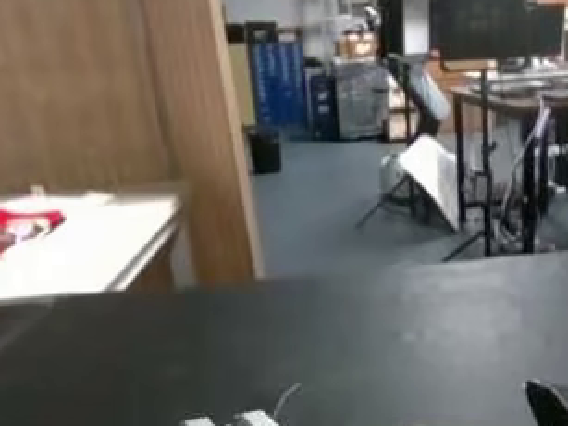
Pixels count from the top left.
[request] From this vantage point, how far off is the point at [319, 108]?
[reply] approximately 284.3 in
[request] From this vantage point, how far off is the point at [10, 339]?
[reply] approximately 23.2 in
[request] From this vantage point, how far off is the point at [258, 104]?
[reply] approximately 318.9 in
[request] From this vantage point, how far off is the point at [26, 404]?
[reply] approximately 18.5 in
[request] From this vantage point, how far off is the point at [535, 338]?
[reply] approximately 17.6 in
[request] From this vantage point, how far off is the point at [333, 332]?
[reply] approximately 20.1 in
